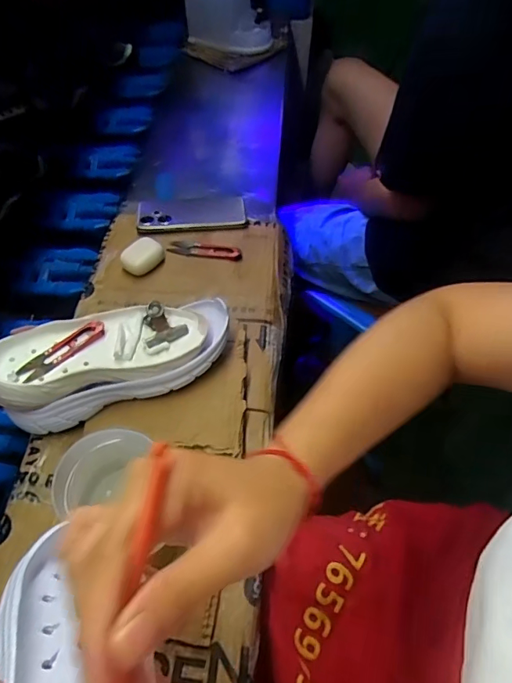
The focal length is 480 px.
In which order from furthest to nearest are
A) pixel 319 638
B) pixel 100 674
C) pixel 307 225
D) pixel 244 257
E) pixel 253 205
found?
pixel 307 225, pixel 253 205, pixel 244 257, pixel 319 638, pixel 100 674

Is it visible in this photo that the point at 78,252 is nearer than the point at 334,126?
Yes

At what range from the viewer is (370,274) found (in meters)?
0.858

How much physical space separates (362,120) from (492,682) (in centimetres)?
109.7

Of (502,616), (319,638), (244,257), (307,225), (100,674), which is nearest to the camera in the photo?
(100,674)

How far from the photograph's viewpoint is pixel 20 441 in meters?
0.522

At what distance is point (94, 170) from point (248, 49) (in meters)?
0.468

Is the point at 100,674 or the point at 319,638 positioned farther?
the point at 319,638

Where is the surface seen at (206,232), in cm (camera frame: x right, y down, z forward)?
(-7.2, -15.5, 68.2)

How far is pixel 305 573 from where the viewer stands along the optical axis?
0.470 m

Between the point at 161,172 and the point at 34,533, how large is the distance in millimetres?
571

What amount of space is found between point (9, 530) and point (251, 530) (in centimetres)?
35.1

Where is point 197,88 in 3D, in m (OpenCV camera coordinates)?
(-0.131, -0.560, 1.063)

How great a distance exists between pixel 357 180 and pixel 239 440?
672 millimetres

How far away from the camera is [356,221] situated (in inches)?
33.78

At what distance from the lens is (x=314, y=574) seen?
0.469 m

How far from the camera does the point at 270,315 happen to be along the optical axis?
23.90 inches

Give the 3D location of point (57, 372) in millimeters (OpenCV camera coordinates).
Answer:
(-198, 30, 462)

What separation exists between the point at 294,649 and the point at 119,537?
0.353 metres

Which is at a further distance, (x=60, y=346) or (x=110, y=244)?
(x=110, y=244)

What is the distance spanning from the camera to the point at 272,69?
1067 mm

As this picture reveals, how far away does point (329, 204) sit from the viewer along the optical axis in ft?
3.007

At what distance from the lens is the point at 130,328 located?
516 mm
